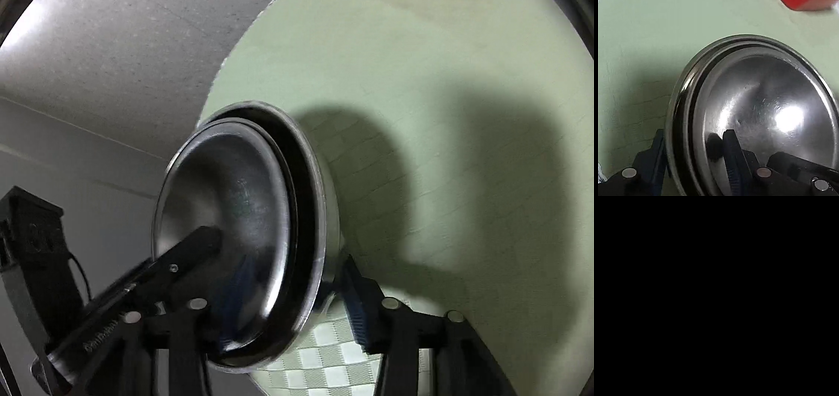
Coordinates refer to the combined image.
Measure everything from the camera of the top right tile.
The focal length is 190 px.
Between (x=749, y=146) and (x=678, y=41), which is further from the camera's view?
(x=678, y=41)

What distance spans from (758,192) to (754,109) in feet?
0.274

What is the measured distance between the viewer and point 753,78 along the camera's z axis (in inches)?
5.80

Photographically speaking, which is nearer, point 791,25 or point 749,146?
point 749,146

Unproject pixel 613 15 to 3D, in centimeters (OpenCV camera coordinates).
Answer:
(-11.2, -8.8, 17.2)

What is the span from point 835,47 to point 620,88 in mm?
380

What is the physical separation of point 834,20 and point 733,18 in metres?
0.340

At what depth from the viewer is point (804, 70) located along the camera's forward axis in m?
0.164

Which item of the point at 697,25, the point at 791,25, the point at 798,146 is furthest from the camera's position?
the point at 791,25

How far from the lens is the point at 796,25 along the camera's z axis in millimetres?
297

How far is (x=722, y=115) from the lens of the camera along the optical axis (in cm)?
13.5

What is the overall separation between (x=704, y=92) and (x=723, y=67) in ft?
0.076

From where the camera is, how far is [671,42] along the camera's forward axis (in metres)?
0.187

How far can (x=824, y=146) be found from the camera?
0.163 metres

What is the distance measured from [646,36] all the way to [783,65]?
5.27 inches

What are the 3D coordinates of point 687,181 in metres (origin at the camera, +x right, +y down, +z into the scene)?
(-0.016, 0.045, 0.098)

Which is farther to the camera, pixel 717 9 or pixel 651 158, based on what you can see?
pixel 717 9

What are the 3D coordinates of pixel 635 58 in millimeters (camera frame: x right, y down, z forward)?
(-76, -36, 166)

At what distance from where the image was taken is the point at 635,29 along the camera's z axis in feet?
0.580

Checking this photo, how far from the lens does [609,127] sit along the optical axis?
13.4 cm

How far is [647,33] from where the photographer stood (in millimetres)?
180

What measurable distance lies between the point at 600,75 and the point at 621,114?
40 mm

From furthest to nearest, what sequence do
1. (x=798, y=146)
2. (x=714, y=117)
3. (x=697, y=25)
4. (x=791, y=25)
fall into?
(x=791, y=25) → (x=697, y=25) → (x=798, y=146) → (x=714, y=117)
